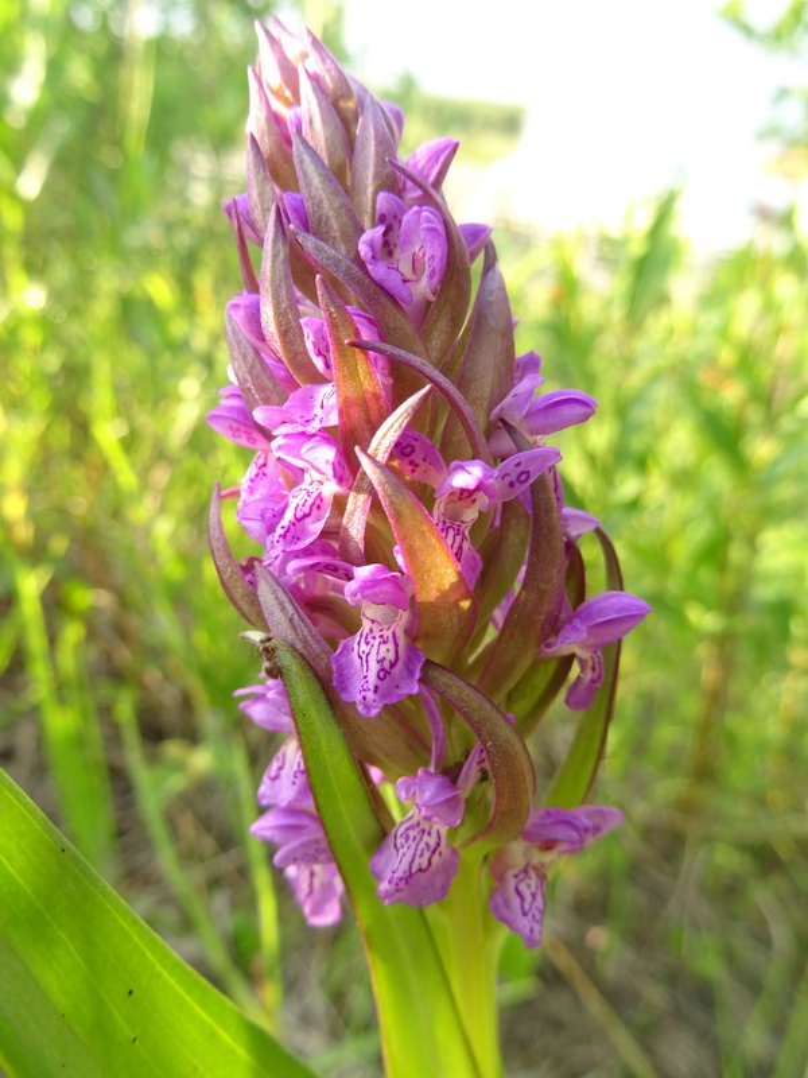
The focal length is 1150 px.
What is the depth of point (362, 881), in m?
0.11
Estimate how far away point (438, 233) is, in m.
0.11
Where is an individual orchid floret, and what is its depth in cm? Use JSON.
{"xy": [377, 643], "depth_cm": 10.3}
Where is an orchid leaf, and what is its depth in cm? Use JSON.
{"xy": [595, 714], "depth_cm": 11.9}
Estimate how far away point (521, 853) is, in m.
0.12
